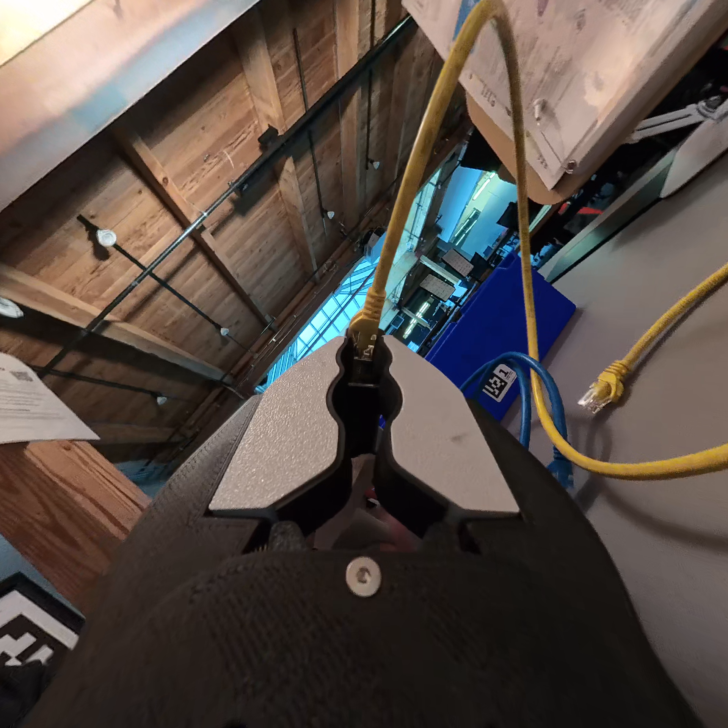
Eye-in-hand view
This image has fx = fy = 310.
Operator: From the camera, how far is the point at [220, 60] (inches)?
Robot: Around 95.4 in
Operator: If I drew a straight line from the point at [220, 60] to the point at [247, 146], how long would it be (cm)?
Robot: Around 71.6 cm
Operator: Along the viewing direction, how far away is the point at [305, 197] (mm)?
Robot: Around 4449 mm
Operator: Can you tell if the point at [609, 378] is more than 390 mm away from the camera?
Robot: No
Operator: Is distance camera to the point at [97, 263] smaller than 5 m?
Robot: Yes
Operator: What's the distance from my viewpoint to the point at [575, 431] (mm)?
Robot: Around 214 mm
